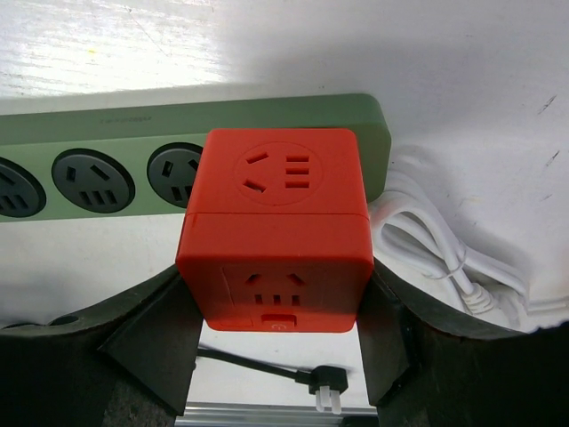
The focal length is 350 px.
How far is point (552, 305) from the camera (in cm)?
28.0
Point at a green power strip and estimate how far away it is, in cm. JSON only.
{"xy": [125, 133], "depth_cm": 14.1}
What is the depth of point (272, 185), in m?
0.112
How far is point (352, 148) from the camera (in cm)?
12.2
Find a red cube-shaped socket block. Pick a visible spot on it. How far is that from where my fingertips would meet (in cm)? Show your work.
Where the fingertips would meet: pixel (279, 255), depth ≈ 14.9 cm
Red cube-shaped socket block: pixel (276, 257), depth ≈ 9.8 cm
Ahead = object depth − fingertip depth = 9.8 − 14.9 = -5.1 cm
Right of the fingertips ≈ 0.1 cm
Down from the fingertips ≈ -0.6 cm
Distance = √(ahead² + right² + down²) = √((-5.1)² + 0.1² + (-0.6)²) = 5.1 cm
